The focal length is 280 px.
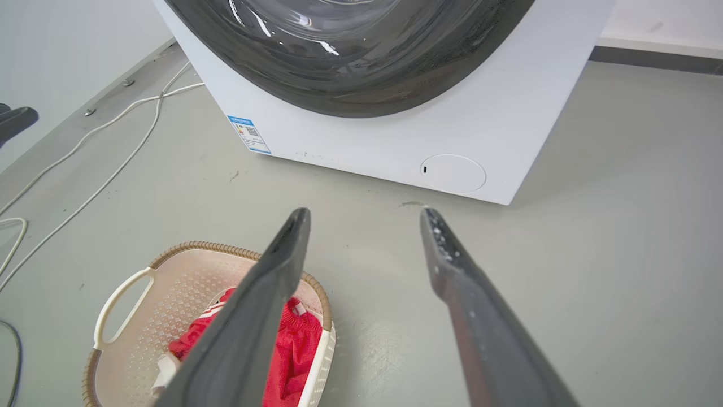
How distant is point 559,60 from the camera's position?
0.30 m

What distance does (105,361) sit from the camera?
36.6cm

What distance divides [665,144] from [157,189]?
126.9 cm

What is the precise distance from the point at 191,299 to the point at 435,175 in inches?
19.83

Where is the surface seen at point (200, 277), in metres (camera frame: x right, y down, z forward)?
(-0.283, 0.137, 0.489)

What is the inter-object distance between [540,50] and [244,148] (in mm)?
726

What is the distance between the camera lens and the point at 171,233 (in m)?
0.65

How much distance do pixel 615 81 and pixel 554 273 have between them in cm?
63.7

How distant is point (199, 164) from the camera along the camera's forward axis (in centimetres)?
78.8

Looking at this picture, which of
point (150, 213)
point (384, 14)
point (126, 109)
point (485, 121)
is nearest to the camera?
point (384, 14)

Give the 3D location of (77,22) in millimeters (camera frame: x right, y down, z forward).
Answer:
(-964, -608, 883)

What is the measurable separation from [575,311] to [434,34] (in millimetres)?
471

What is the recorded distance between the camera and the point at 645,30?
0.68 meters

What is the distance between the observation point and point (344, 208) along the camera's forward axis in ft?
2.04

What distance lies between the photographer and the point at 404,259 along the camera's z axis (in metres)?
0.53

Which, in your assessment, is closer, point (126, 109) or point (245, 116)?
point (245, 116)

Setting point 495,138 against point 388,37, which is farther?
point 495,138

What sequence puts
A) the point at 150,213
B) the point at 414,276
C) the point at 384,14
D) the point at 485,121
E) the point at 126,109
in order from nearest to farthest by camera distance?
1. the point at 384,14
2. the point at 485,121
3. the point at 414,276
4. the point at 150,213
5. the point at 126,109

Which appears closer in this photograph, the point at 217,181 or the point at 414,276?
the point at 414,276

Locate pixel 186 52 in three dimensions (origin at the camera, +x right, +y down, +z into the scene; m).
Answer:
(-0.321, -0.274, 0.505)

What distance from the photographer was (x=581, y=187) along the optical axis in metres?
0.57

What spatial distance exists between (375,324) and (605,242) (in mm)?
446

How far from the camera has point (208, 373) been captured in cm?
5.7
